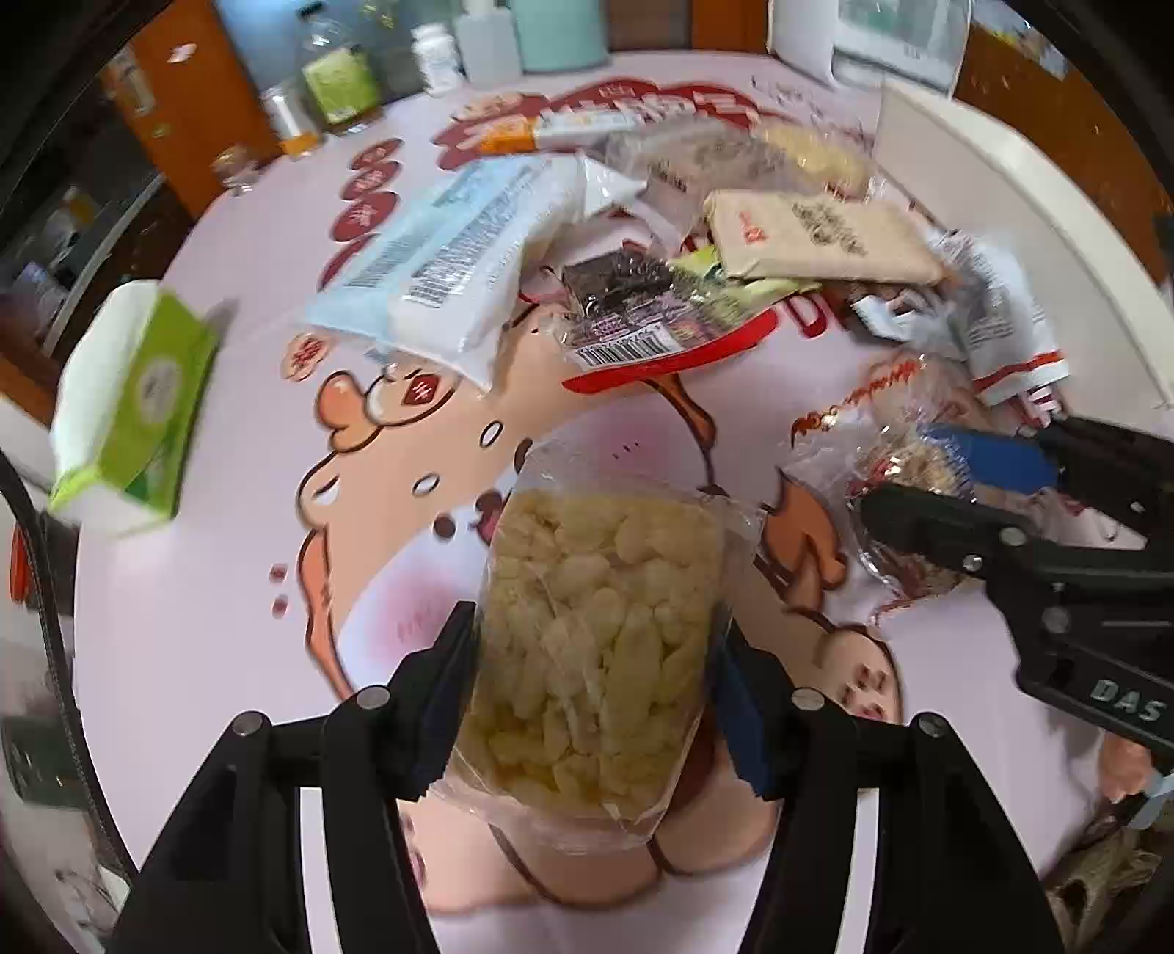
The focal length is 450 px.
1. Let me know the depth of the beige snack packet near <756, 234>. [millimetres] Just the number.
165
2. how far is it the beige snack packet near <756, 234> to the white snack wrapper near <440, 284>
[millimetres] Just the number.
137
